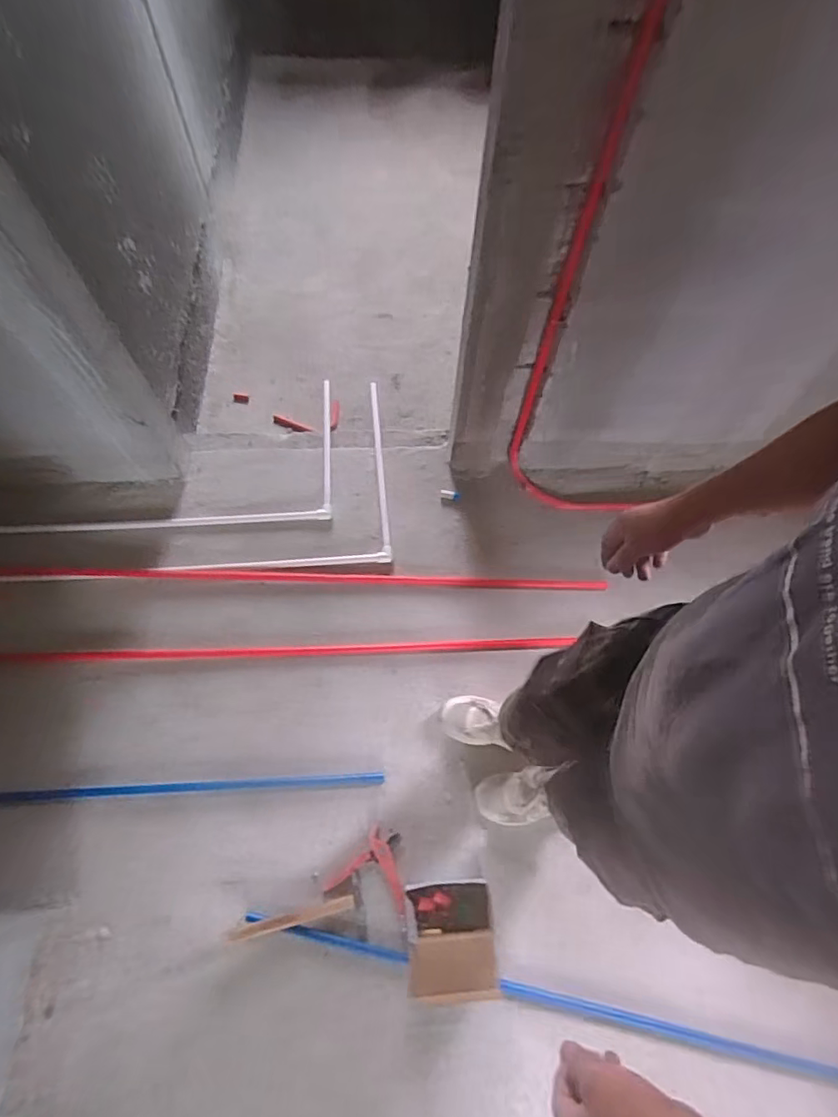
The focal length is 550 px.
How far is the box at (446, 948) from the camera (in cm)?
118.4
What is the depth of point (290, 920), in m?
1.213
